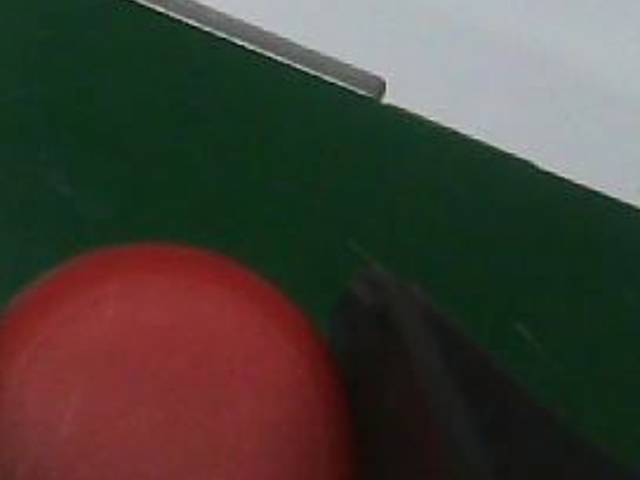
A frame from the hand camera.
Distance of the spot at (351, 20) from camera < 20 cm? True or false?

false

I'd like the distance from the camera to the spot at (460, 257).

Estimated at 21.3 cm.

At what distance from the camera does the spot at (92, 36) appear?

About 20.2 cm from the camera.

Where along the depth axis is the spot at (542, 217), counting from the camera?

The depth is 22.1 cm.

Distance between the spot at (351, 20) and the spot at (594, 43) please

The distance is about 7.0 cm.

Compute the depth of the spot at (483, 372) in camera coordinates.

Somewhere near 10.3 cm.

